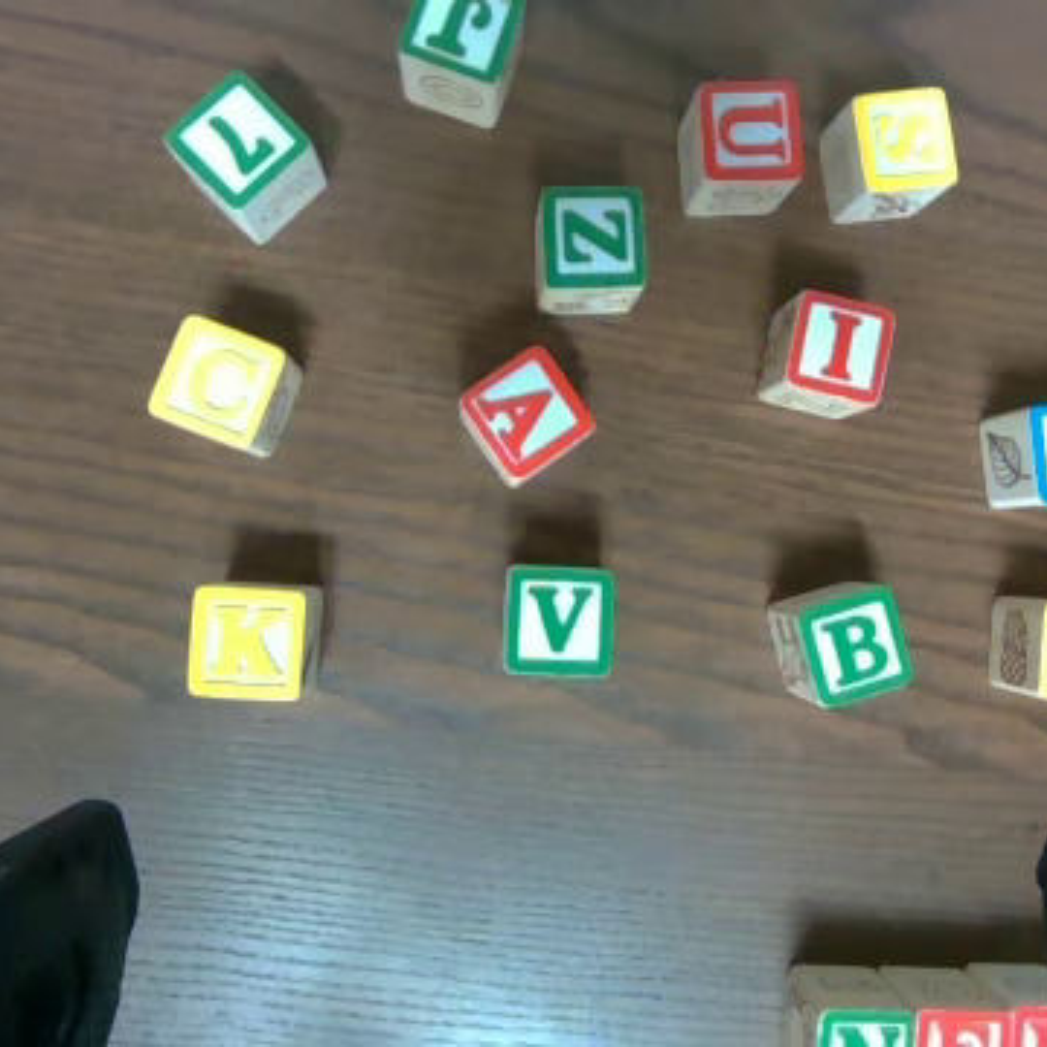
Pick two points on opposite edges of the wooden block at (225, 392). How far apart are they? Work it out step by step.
Real size ≈ 3.0 cm
Edge pixels: (207, 438), (248, 335)
Size in the image = √((248 - 207)² + (438 - 335)²) = 111 px
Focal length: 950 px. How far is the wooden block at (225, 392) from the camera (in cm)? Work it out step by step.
Depth = focal length × real size / size in the image = 950 × 3.0 / 111 = 25.7 cm
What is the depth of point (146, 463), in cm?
28.5
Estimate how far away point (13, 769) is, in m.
0.28
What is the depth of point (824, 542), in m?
0.31
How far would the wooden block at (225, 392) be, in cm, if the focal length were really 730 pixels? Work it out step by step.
Depth = focal length × real size / size in the image = 730 × 3.0 / 111 = 19.7 cm
